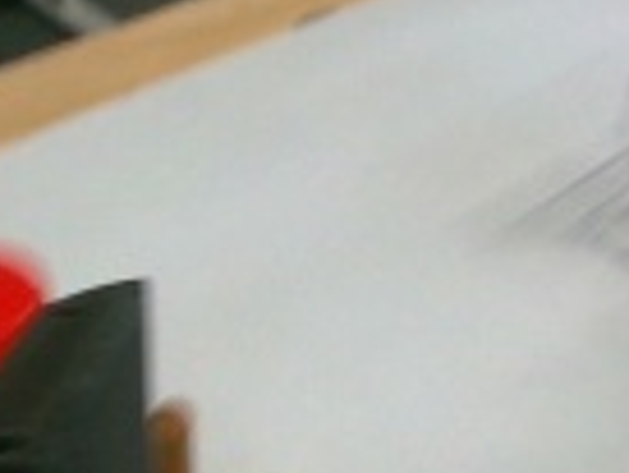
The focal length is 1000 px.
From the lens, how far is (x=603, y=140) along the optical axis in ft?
1.440

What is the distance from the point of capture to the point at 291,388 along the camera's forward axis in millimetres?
315

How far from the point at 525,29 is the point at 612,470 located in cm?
29.6

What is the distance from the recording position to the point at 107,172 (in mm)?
414

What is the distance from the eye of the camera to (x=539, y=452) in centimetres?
29.5

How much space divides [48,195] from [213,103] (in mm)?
95

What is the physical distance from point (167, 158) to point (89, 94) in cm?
10.3

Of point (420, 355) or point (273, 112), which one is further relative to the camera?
point (273, 112)

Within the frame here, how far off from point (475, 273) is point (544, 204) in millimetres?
55

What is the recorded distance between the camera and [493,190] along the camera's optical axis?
406 mm

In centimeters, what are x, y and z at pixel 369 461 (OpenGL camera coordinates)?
(1.6, -6.7, -29.1)

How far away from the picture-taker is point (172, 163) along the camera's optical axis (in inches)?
16.49

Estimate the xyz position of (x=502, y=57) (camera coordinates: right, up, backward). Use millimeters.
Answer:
(93, 87, -501)

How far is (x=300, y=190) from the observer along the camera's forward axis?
404 millimetres

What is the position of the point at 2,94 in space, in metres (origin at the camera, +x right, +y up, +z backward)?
(-0.155, 0.070, -0.504)

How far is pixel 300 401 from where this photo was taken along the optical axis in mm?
310

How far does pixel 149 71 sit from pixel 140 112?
0.080 meters

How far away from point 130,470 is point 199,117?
369 mm

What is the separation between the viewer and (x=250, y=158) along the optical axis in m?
0.424
